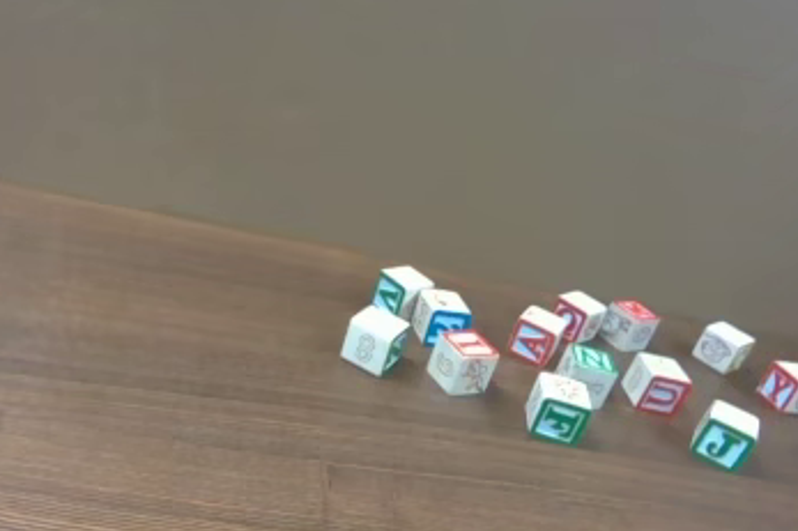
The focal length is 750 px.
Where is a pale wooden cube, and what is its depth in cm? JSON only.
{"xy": [373, 348], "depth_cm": 46.8}
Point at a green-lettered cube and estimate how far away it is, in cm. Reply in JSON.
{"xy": [725, 437], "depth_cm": 47.3}
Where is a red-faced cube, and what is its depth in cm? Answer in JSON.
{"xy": [658, 385], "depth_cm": 51.0}
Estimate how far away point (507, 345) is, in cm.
55.7
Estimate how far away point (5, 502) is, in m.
0.315
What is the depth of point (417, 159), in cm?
60.2
